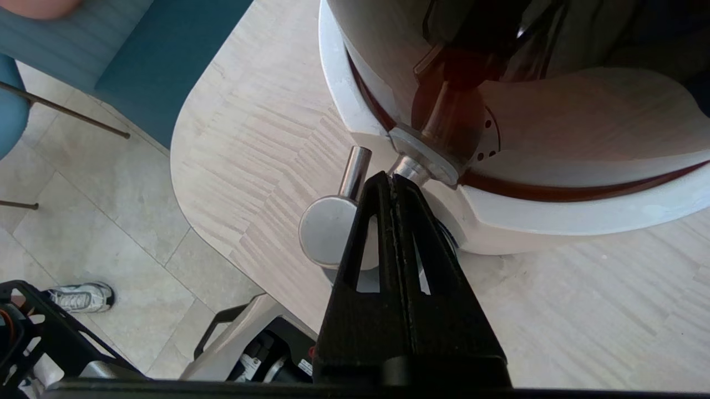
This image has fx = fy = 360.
Input: What's the z-distance of the spot at <214, 302> from the camera? I need it in cm. No need to be exact.
Output: roughly 126 cm
Input: does the spot at <652, 253> sit further than 20 cm away from the lens
Output: yes
Input: When you look at this picture and think about how far things are from the camera, which would you say is nearer, the spot at <108, 336> or the spot at <363, 344>?
Output: the spot at <363, 344>
Input: What's nearer the camera in this picture, the spot at <670, 324> or the spot at <110, 281>?
Output: the spot at <670, 324>
Input: Looking at this photo, what's the depth of the spot at <416, 171>? I need it in cm. No need to be exact.
Output: roughly 13 cm
Input: Please estimate how far the spot at <670, 324> lies from the spot at <108, 336>. I need it in cm. No need to be exact.
Output: roughly 167 cm
